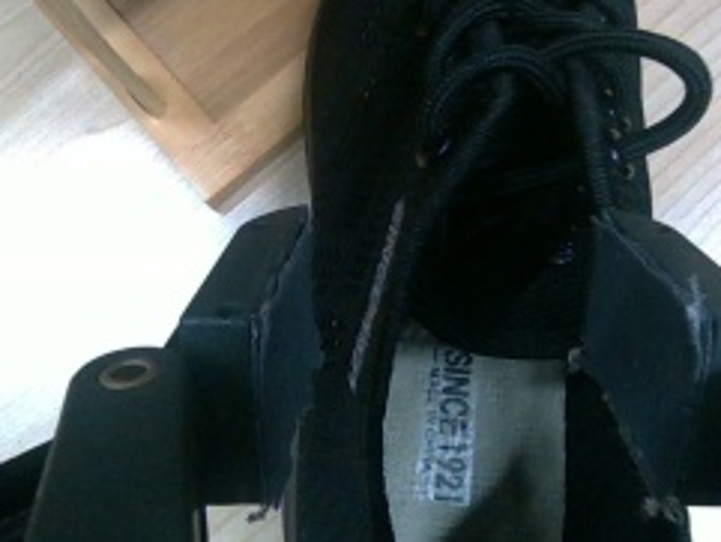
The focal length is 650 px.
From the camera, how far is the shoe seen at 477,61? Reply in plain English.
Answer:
The distance between the lens and the shoe seen at 477,61 is 9.6cm.
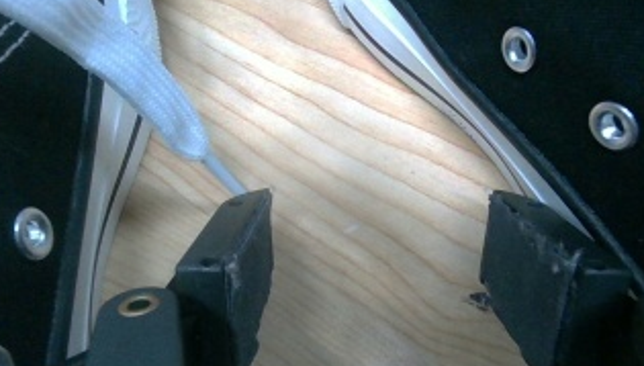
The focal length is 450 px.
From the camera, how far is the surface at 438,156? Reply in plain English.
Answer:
The distance between the lens and the surface at 438,156 is 12.7cm.
